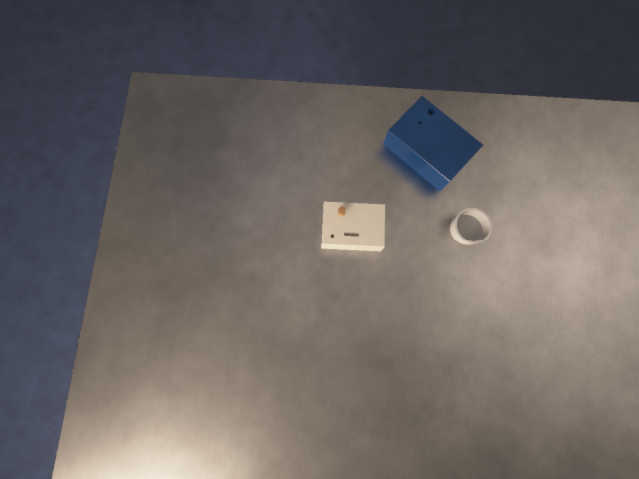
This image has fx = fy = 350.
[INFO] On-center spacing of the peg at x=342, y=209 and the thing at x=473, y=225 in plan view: 0.162 m
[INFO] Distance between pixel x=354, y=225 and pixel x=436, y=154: 0.135 m
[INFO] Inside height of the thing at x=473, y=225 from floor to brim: 0.018 m
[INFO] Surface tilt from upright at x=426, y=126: 88 deg
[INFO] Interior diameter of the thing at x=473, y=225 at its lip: 0.041 m
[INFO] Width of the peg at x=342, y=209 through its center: 0.009 m
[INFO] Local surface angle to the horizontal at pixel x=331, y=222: 0 deg
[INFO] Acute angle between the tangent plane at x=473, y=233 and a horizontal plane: 1 deg
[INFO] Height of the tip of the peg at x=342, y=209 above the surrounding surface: 0.014 m
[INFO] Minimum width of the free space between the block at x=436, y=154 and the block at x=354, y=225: 0.073 m
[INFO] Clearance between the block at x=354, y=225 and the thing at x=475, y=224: 0.087 m
